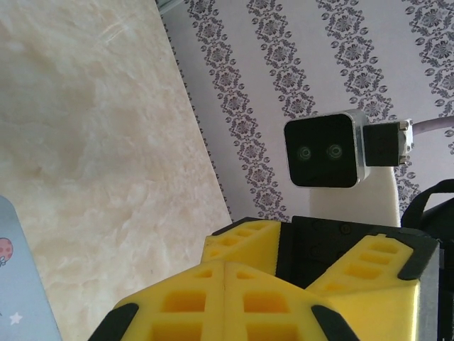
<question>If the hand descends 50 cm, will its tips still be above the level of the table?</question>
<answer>No</answer>
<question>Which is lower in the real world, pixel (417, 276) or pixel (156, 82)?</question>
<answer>Of pixel (417, 276) and pixel (156, 82), pixel (156, 82) is lower.</answer>
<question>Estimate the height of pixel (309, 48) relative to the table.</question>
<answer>Pixel (309, 48) is 26.3 cm above the table.</answer>
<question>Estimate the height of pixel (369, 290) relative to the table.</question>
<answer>Pixel (369, 290) is 24.8 cm above the table.</answer>
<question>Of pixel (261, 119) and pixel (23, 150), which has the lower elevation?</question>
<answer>The one that's lower is pixel (23, 150).</answer>
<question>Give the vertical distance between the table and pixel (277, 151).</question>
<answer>Pixel (277, 151) is 12.9 cm above the table.</answer>
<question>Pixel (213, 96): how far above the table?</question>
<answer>Relative to the table, the height of pixel (213, 96) is 2.7 cm.</answer>
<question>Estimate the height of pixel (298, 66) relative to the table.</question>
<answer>Pixel (298, 66) is 23.1 cm above the table.</answer>
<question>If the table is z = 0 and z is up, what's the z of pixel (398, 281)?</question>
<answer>Relative to the table, the height of pixel (398, 281) is 25.6 cm.</answer>
